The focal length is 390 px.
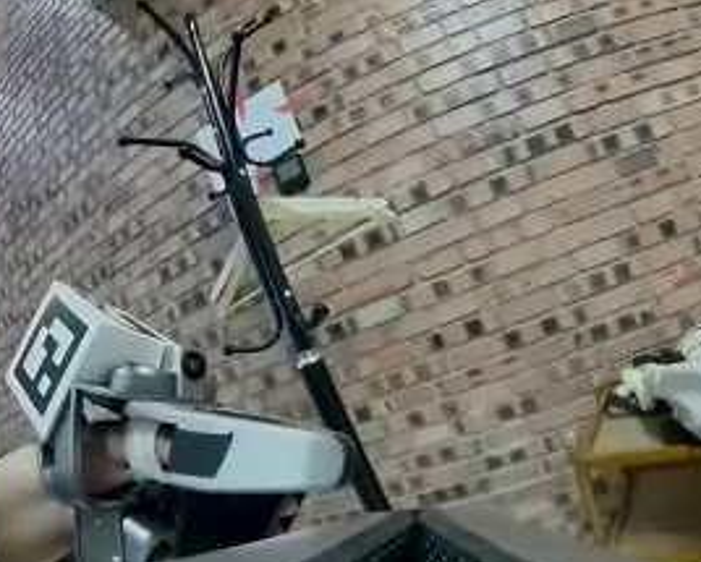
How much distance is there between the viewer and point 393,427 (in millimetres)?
1009

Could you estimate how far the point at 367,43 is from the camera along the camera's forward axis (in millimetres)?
961

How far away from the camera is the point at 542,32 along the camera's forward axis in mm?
820

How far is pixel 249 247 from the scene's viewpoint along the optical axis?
73.4cm

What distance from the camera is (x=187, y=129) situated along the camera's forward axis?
3.776ft

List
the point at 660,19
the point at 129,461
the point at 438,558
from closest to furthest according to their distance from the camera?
1. the point at 438,558
2. the point at 129,461
3. the point at 660,19

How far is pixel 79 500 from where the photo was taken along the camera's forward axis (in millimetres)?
152

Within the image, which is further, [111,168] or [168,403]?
[111,168]

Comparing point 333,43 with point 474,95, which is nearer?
point 474,95

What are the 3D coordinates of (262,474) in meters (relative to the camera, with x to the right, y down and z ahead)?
(-0.038, 0.078, 0.152)

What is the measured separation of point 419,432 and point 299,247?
0.586 m

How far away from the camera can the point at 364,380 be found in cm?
102.5

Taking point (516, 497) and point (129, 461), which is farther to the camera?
point (516, 497)

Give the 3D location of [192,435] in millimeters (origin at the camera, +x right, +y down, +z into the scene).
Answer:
(-69, 64, 160)

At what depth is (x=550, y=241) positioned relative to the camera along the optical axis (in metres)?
0.853

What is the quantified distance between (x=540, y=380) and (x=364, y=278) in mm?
512

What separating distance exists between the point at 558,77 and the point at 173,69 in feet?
3.613

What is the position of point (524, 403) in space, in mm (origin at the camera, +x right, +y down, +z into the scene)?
(430, 308, 894)

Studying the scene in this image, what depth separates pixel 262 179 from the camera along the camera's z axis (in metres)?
1.067

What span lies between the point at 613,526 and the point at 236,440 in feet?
2.548

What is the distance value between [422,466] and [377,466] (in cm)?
12.7

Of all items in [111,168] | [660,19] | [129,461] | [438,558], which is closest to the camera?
[438,558]

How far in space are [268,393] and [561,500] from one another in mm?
884
